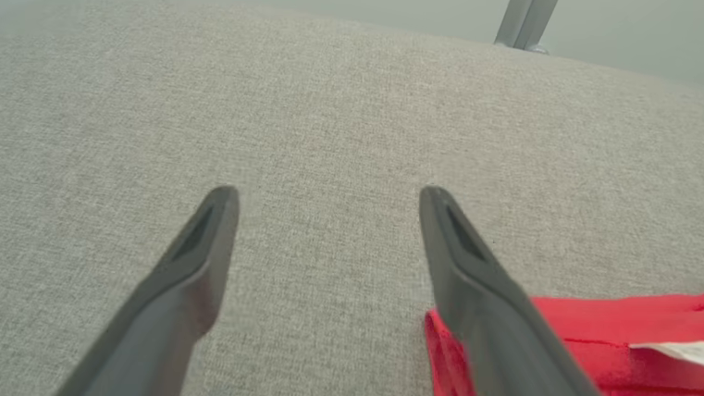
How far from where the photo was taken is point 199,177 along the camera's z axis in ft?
0.732

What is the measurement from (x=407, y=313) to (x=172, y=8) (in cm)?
32.5

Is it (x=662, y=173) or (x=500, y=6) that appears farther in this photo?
(x=500, y=6)

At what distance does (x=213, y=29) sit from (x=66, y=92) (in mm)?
127

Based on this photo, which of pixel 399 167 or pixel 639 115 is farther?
pixel 639 115

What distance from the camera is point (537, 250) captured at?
0.723 feet

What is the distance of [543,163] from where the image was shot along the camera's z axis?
267mm

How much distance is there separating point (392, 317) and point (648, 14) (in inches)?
28.22

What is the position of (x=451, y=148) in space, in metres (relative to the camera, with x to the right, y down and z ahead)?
(0.059, -0.030, 0.265)

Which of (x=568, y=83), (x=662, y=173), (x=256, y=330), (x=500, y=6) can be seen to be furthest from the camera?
(x=500, y=6)

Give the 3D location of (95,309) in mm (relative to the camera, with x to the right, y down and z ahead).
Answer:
(-100, 44, 170)

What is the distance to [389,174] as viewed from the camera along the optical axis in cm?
24.3

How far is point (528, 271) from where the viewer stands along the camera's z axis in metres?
0.211

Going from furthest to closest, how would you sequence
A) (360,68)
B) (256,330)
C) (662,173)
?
(360,68) → (662,173) → (256,330)

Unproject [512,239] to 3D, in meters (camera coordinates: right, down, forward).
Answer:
(0.077, 0.019, 0.223)

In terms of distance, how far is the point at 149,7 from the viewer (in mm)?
364

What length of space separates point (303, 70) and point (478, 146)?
12.9cm

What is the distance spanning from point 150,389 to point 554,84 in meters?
0.356

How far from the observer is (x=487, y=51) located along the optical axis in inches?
15.11

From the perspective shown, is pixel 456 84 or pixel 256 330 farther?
pixel 456 84

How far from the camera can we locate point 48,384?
0.496 ft

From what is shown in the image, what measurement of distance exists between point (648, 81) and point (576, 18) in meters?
0.352

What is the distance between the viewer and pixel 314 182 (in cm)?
23.0
